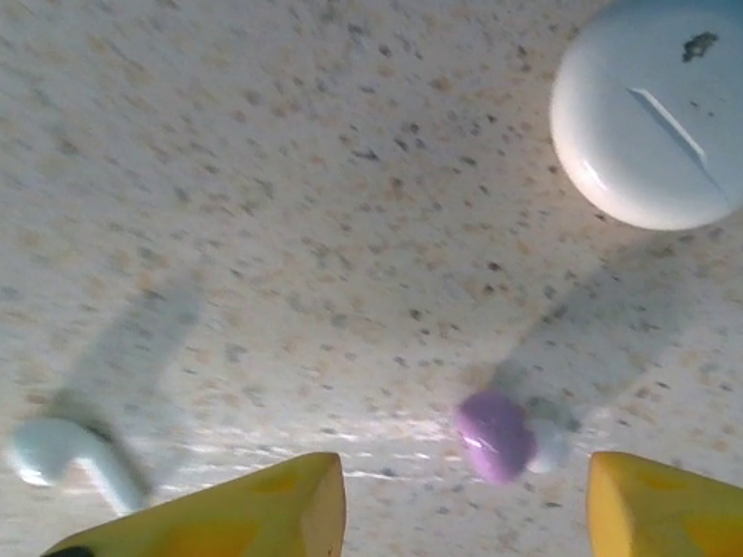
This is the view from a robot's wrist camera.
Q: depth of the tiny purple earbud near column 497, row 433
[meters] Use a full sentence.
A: The tiny purple earbud near column 497, row 433 lies at roughly 0.135 meters from the camera.
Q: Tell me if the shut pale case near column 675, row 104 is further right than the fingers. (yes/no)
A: Yes
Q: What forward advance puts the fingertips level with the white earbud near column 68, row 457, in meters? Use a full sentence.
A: The fingertips would draw even with the white earbud near column 68, row 457 after a forward move of 0.033 meters.
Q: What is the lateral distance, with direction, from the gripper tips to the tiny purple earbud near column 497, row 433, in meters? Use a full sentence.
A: The off-center distance of the tiny purple earbud near column 497, row 433 from the gripper centerline is 0.007 meters to the right.
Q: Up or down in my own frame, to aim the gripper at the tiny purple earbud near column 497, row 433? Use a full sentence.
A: For pointing at the tiny purple earbud near column 497, row 433, the required vertical shift in the end effector's frame is down.
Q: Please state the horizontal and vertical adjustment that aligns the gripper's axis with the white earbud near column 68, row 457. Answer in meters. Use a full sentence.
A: The in-plane displacement from the gripper axis to the white earbud near column 68, row 457 amounts to 0.089 meters to the left and 0.028 meters down.
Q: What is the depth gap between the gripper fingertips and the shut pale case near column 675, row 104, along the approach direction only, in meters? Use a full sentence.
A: The approach-axis offset between the TCP and the shut pale case near column 675, row 104 is 0.047 meters.
